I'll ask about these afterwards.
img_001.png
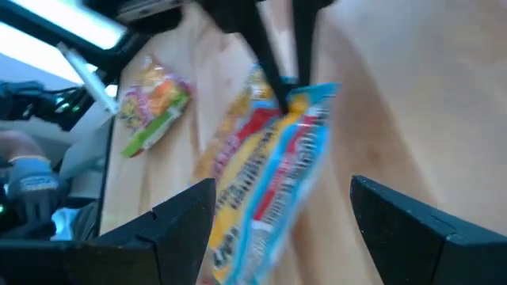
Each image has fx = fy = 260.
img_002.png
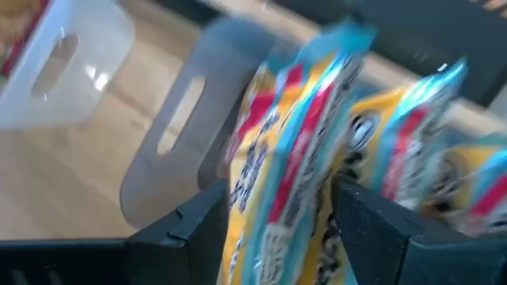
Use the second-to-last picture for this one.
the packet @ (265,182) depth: 0.138 metres
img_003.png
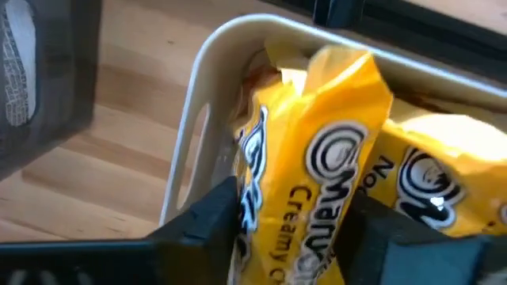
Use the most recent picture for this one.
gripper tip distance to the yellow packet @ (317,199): 0.042 metres
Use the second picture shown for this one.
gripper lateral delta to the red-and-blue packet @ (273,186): left by 0.004 metres
